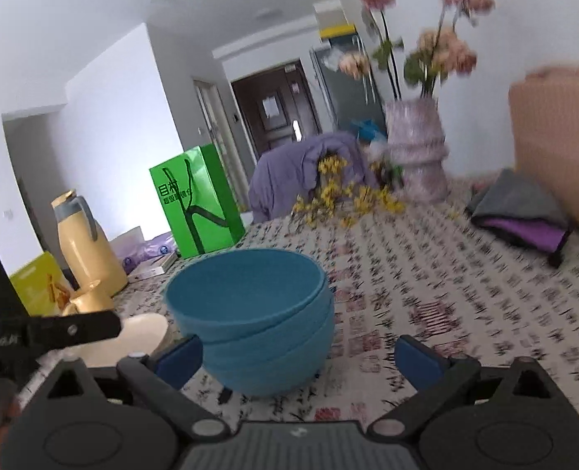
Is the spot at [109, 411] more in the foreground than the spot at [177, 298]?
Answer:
yes
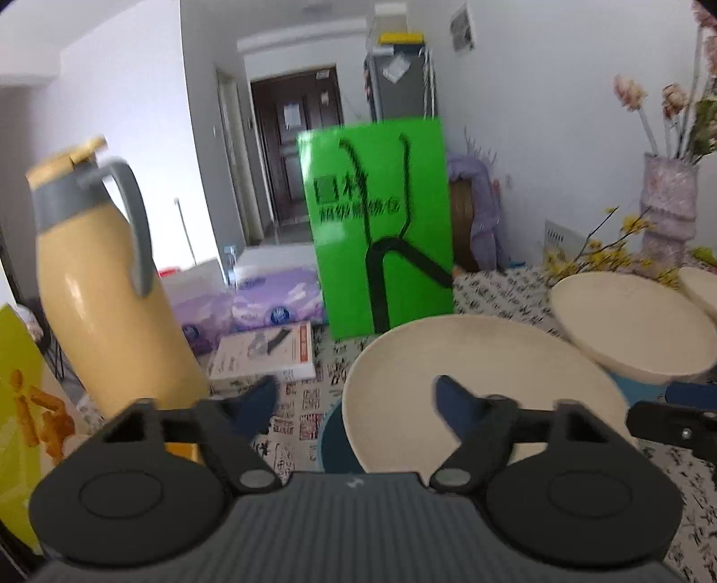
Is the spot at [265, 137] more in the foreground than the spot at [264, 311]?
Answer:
no
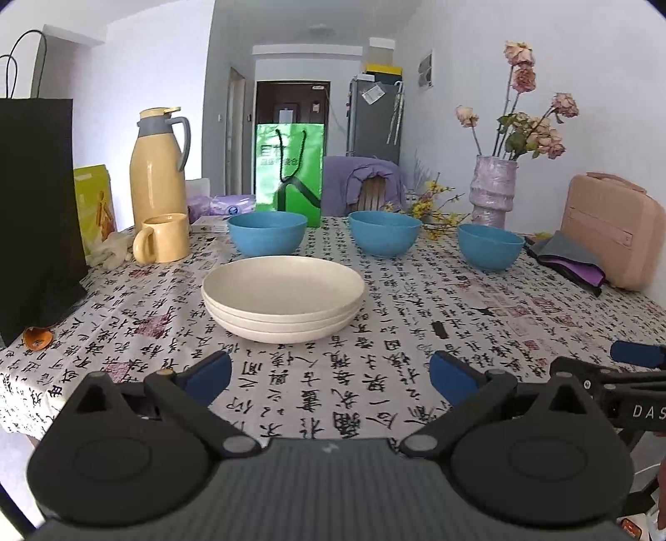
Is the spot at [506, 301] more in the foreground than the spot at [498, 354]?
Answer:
no
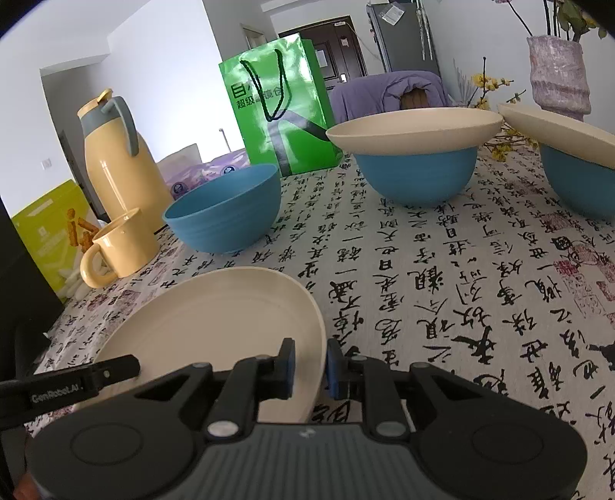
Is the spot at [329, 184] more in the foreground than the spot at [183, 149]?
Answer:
yes
